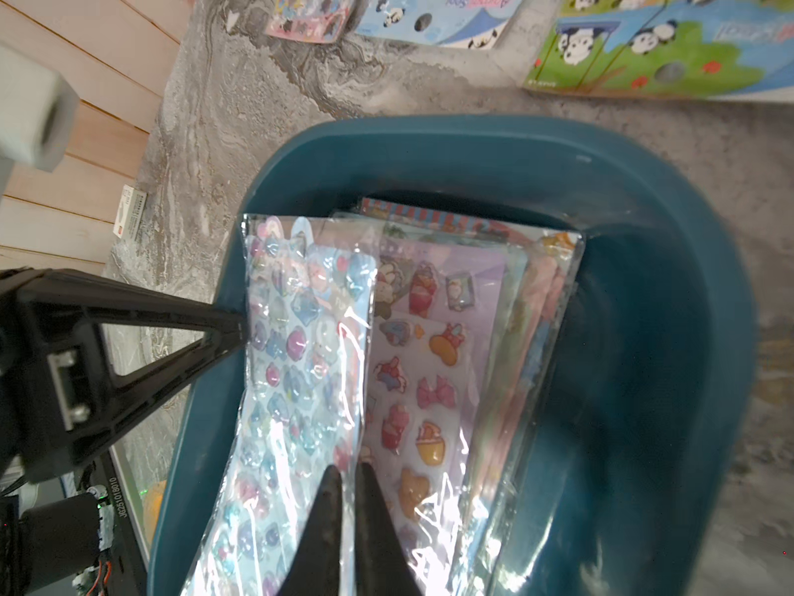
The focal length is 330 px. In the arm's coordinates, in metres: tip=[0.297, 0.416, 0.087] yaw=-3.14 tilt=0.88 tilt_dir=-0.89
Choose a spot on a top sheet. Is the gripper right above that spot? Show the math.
Top sheet: at (301, 361)
Going straight down, the gripper lands at: (407, 459)
Offset right in the image ≈ -0.035 m
Offset up in the image ≈ 0.032 m
Image right, in the arm's axes = (cos(yaw), sin(yaw)) = (cos(-3.14), sin(-3.14)) = (-1.000, -0.002)
Image up, in the arm's axes = (-sin(yaw), cos(yaw)) = (0.002, -1.000)
Move = offset right × image right + offset up × image up = -0.035 × (-1.000, -0.002) + 0.032 × (0.002, -1.000) = (0.035, -0.032) m
New position = tip + move = (0.297, 0.416) + (0.035, -0.032) = (0.332, 0.384) m
Distance to move = √(0.035² + (-0.032)²) = 0.047 m
Lined up (within 0.02 m)? 0.047 ≥ 0.02, so no
